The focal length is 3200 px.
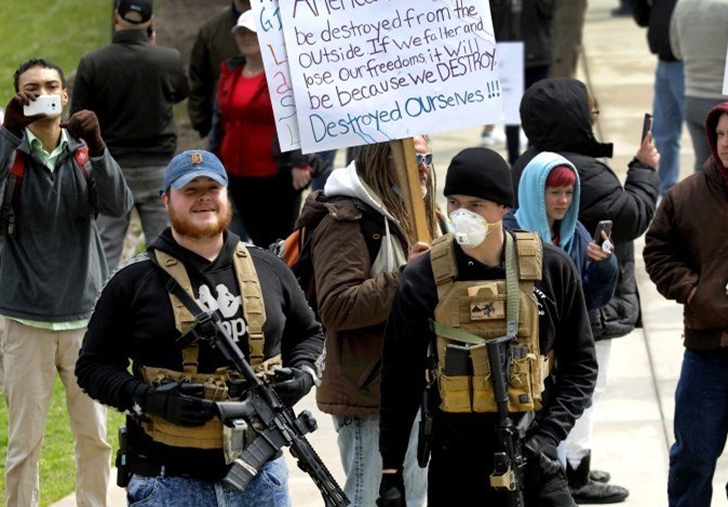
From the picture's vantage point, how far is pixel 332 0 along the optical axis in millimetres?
12214

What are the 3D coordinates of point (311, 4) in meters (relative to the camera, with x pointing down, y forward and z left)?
(-0.95, 12.18, 0.20)

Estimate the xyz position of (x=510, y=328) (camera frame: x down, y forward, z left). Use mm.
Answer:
(235, 10079, -462)

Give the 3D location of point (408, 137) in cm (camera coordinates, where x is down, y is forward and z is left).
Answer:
(-43, 1201, -17)

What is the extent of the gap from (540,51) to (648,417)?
884 centimetres

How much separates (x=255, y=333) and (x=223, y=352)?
0.30 metres

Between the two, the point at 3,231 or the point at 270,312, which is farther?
the point at 3,231

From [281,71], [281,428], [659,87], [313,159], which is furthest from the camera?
[659,87]

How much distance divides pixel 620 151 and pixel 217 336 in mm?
17354

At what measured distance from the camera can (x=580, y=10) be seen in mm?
28709

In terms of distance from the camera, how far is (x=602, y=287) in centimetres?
1288

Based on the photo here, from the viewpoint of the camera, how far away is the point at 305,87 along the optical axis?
1214cm

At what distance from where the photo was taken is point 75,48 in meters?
33.6

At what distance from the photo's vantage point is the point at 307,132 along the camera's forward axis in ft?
39.8

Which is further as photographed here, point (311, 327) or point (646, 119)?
point (646, 119)

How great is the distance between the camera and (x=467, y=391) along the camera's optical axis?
33.3 ft

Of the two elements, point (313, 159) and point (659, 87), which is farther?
point (659, 87)

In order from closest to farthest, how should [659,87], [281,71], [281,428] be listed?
1. [281,428]
2. [281,71]
3. [659,87]

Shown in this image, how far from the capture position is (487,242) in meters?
10.2

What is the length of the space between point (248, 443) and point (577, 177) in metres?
2.92

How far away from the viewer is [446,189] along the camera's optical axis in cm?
1042

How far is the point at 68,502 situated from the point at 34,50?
19.6 m

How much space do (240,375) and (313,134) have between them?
88.1 inches
